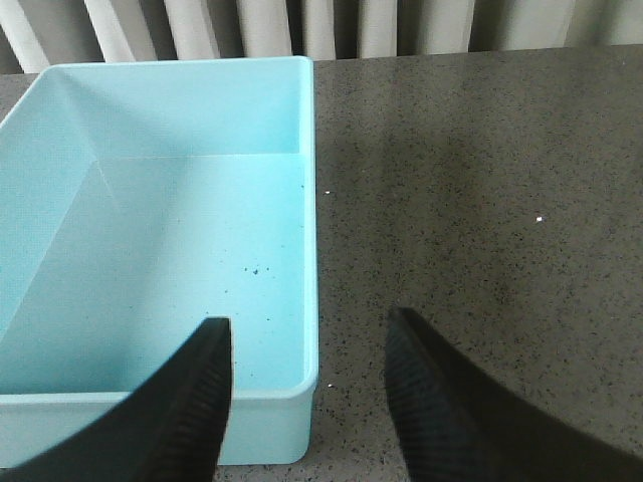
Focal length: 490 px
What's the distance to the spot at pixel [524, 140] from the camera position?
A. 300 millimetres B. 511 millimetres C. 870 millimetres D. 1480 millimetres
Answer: B. 511 millimetres
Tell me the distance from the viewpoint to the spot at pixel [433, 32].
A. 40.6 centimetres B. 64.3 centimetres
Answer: B. 64.3 centimetres
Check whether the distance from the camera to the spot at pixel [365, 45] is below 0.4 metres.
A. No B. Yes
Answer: A. No
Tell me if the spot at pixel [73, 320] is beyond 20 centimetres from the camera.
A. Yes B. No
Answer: A. Yes
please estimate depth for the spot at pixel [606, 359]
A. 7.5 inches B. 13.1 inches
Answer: B. 13.1 inches
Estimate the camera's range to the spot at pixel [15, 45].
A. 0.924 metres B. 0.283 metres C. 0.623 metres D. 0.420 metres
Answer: C. 0.623 metres
